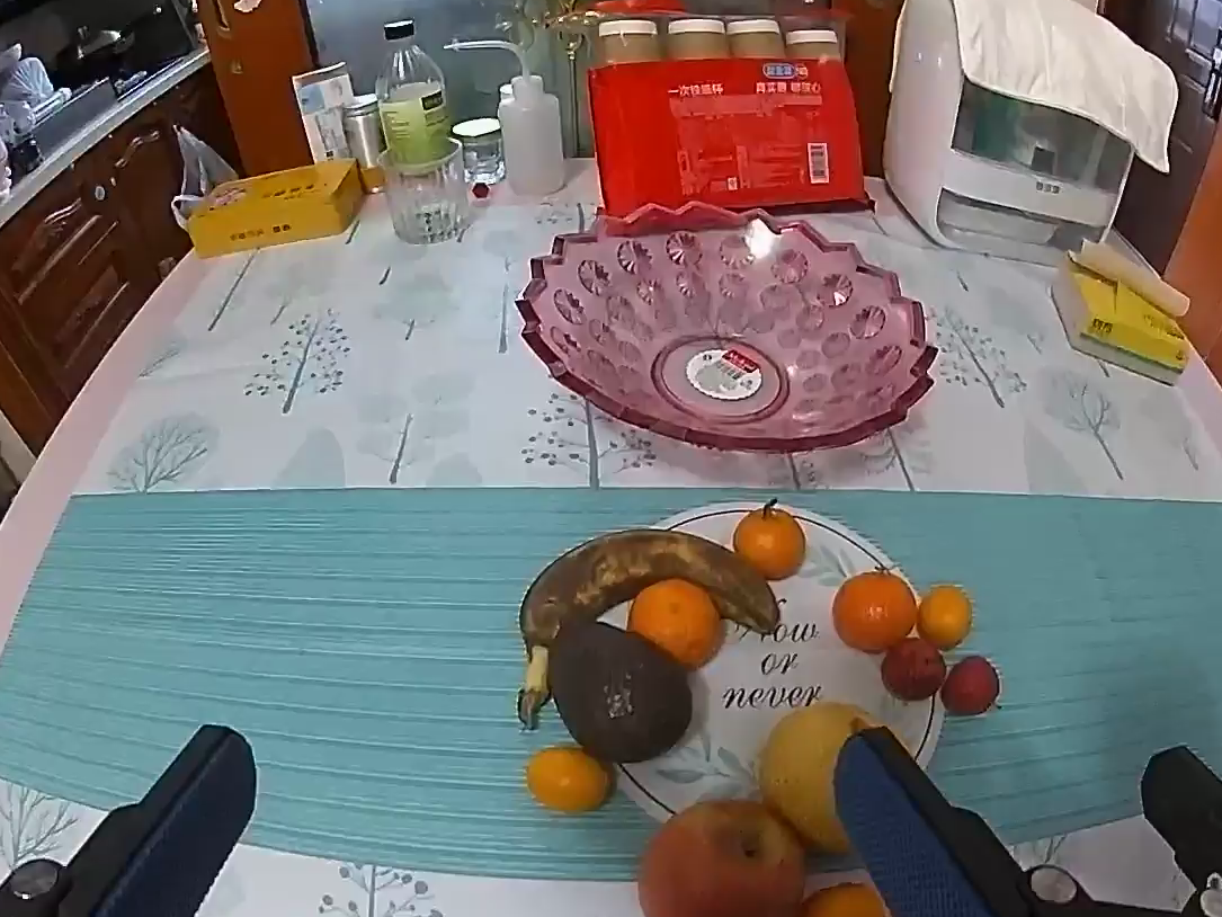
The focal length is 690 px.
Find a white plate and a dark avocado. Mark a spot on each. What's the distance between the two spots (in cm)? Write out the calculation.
White plate: at (756, 680), depth: about 34.0 cm
Dark avocado: at (618, 691), depth: about 29.2 cm
Difference in the image plane: about 7.8 cm
Depth difference = 34.0 - 29.2 = 4.8 cm
Total distance = sqrt(difference in the image plane^2 + depth difference^2) = sqrt(7.8^2 + 4.8^2) = 9.2 cm
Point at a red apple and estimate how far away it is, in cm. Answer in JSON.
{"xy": [724, 869], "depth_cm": 23.8}
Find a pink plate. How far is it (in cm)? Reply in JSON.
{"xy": [706, 325], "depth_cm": 50.7}
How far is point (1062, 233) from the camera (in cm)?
53.0
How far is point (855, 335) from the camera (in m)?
0.448
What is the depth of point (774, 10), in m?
0.597
